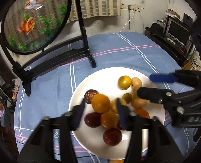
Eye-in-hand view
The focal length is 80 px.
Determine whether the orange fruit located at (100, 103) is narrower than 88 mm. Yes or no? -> Yes
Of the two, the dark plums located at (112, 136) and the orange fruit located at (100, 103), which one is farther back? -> The orange fruit
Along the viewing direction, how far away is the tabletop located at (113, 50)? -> Approx. 328 mm
